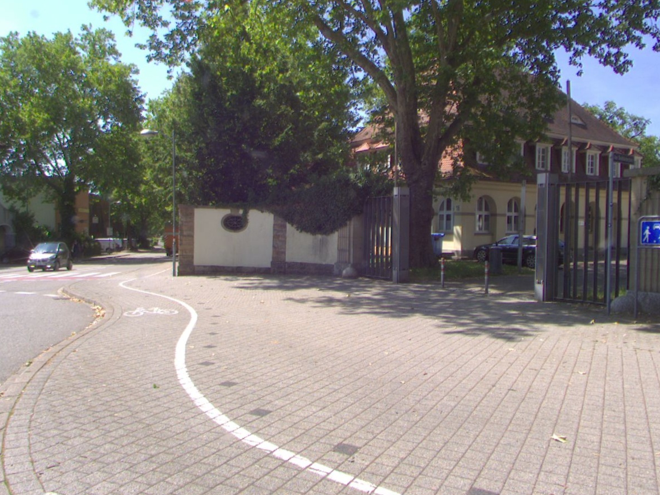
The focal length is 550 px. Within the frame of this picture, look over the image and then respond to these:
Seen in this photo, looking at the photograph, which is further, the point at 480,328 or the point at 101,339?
the point at 480,328

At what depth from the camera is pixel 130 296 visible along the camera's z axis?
13635 millimetres

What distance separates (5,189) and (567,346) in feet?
161

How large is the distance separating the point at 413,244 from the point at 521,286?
5.17 meters

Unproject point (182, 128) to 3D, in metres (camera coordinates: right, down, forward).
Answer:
(-6.41, -4.97, 23.35)

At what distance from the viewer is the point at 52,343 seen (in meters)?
7.99

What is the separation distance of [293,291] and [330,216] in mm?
5588

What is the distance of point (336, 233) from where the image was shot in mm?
20340

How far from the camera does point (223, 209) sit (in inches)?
879

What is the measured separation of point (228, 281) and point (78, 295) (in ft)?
17.9

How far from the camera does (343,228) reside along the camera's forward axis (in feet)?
65.1

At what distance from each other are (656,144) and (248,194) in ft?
145

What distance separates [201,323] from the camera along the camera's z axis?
9391mm

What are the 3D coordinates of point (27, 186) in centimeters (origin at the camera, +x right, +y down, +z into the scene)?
(-2509, -484, 4414)

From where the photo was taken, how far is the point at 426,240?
21.6m

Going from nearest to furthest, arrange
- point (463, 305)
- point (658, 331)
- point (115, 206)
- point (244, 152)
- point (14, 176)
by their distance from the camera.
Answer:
point (658, 331) → point (463, 305) → point (244, 152) → point (14, 176) → point (115, 206)

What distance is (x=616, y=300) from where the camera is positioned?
40.3 feet

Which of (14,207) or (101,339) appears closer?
(101,339)

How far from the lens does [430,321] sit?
33.3ft

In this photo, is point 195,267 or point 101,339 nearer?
point 101,339

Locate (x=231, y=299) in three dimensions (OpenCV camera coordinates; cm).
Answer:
(-242, 122, 1327)

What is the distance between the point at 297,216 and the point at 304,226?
513 millimetres

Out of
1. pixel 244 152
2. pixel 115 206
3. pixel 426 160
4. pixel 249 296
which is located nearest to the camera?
pixel 249 296
